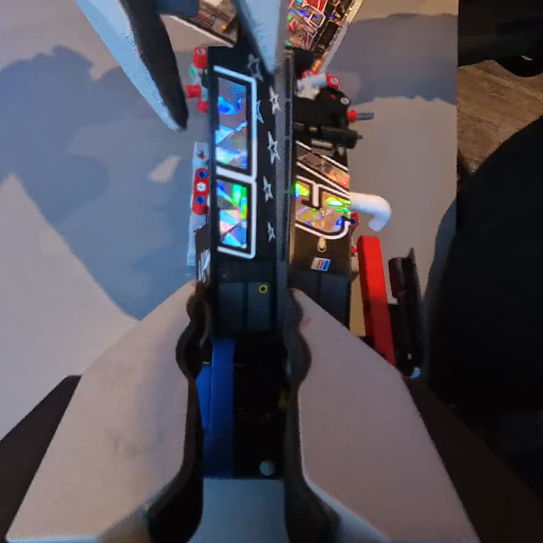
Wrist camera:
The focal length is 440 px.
1. Please tell me the depth of the black lego model located at (233, 160) as seen from the camera. Report lengths in centimetres.
13.2
2. Please tell me the depth of the red beam located at (375, 290) as seen from the camera. Report lengths in centimetres.
18.1
3. Please tell me the depth of the point at (520, 261) as seen from the camera. Report lengths in centimetres.
20.2
4. Please tell me the depth of the point at (353, 89) as seen from the camera. Report lengths in centimetres.
33.2
5. Please tell me the depth of the point at (136, 410) as seen from the camera. Report lengths in centimetres.
8.1
6. Please tell me the depth of the point at (25, 499) as seen from the camera. Report lengths in centimetres.
6.2
7. How far is the point at (217, 307) from where the picture was taken in centimetres?
13.8
8. What's the depth to the point at (212, 419) in centimetres?
13.4
